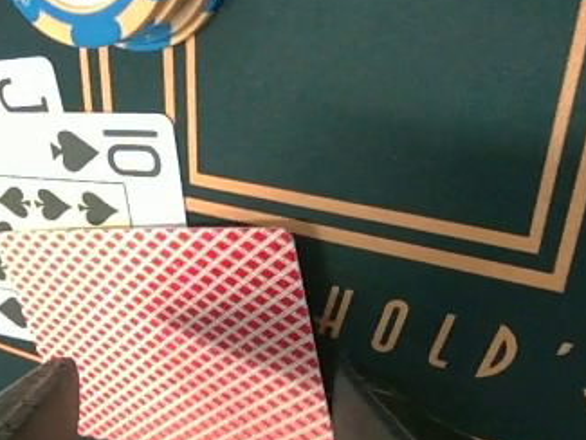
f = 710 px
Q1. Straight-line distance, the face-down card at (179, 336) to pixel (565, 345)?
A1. 81 mm

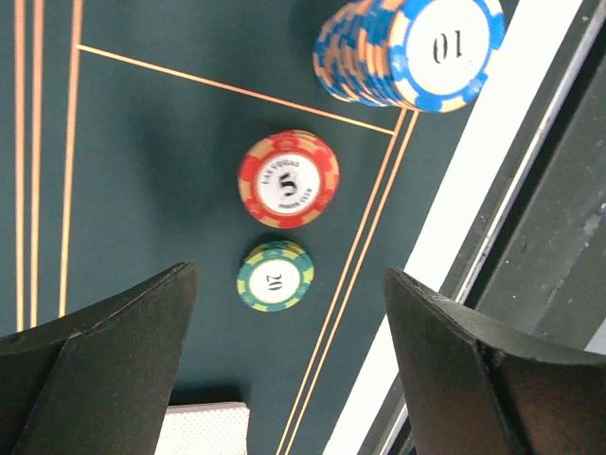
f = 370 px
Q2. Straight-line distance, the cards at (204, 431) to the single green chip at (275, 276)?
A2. 115 mm

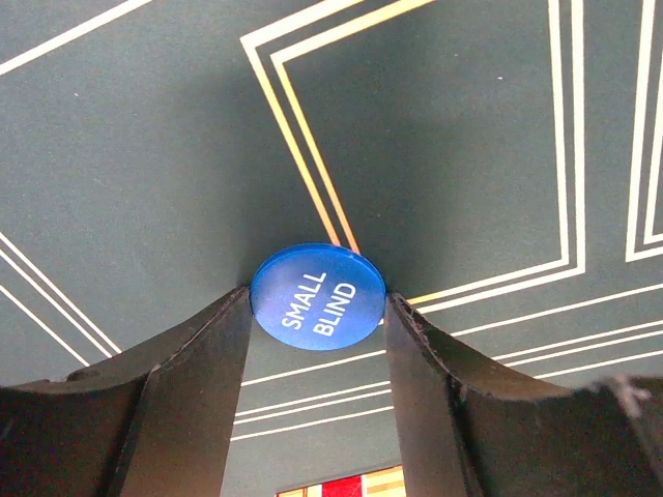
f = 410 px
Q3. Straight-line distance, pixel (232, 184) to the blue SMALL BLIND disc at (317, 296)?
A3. 48 mm

